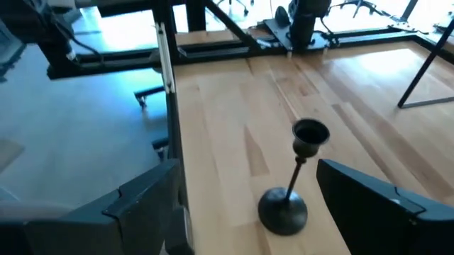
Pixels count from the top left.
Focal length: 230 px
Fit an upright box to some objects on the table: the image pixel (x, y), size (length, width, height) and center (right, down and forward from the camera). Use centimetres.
- black metal candlestick: [281, 211], [6.3, 5.6, 17.0], [7.5, 6.6, 25.8] cm

